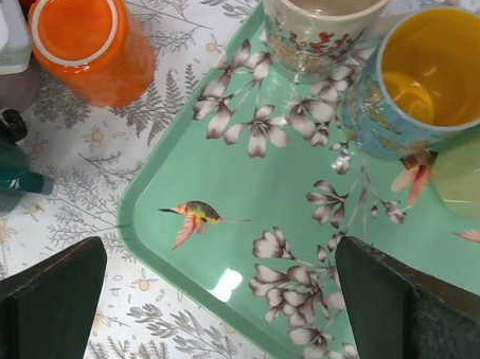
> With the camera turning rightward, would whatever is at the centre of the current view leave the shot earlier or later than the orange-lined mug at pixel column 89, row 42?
Later.
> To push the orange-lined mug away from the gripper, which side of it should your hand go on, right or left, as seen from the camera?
Right.
